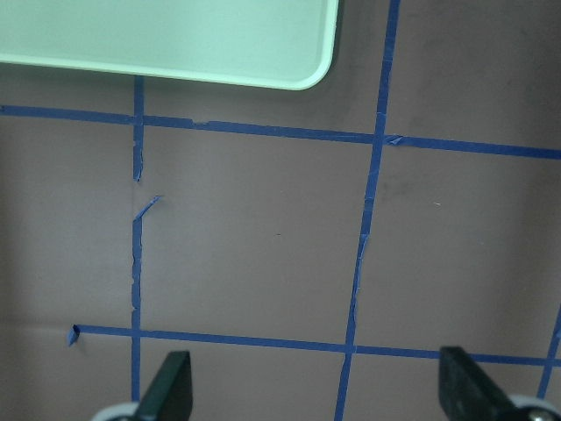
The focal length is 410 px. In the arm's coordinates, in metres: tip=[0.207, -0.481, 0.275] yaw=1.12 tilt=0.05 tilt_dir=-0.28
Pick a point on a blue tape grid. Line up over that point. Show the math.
Blue tape grid: pixel (138, 120)
Going straight down, the gripper lands at: (293, 225)
Error right in the image ≈ -0.154 m
Error up in the image ≈ 0.113 m
Image right, in the arm's axes = (cos(yaw), sin(yaw)) = (cos(1.12), sin(1.12)) = (0.436, 0.900)
Image up, in the arm's axes = (-sin(yaw), cos(yaw)) = (-0.900, 0.436)
Move = error right × image right + error up × image up = -0.154 × (0.436, 0.900) + 0.113 × (-0.900, 0.436) = (-0.169, -0.089) m
New position = tip + move = (0.207, -0.481) + (-0.169, -0.089) = (0.038, -0.570) m
Distance to move = √((-0.169)² + (-0.089)²) = 0.191 m
Lined up already (within 0.02 m)? 0.191 ≥ 0.02, so no
